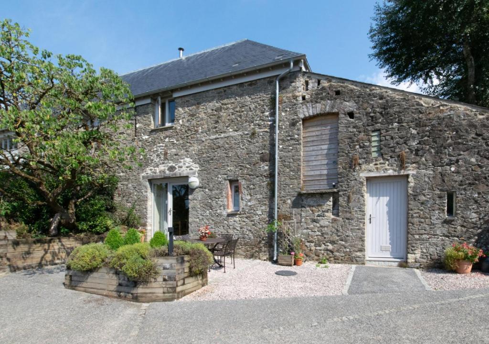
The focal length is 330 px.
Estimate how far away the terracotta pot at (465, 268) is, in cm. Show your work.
Endpoints: (456, 267), (472, 267)
Physical size ≈ 32.8 cm
Size in the image = 472 - 456 = 16 px
Distance = focal length * physical size / size in the image = 330 * 32.8 / 16 = 676.5 cm
